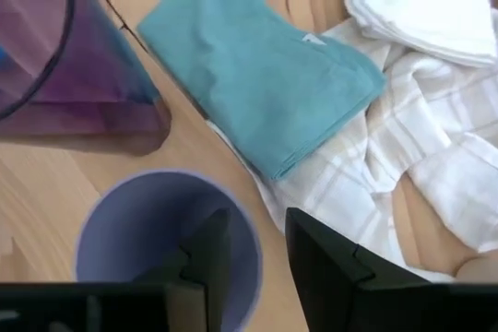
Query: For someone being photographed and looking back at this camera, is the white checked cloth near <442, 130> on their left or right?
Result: left
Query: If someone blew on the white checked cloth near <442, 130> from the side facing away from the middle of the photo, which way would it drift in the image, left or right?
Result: left
